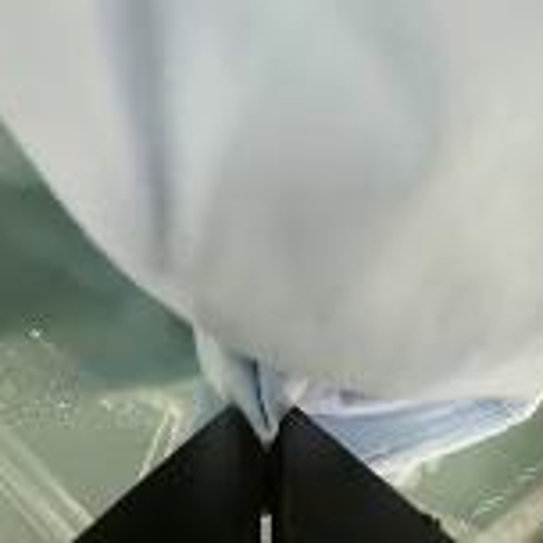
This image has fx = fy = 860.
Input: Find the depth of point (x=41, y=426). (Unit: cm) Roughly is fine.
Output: Roughly 18 cm
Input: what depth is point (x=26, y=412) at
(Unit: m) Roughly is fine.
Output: Roughly 0.17 m
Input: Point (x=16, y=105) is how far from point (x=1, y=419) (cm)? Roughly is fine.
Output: Roughly 6 cm
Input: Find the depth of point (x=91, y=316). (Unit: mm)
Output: Roughly 171 mm
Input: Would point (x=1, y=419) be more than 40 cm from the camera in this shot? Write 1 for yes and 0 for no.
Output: 0
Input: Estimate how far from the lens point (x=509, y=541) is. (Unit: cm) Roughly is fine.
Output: Roughly 42 cm
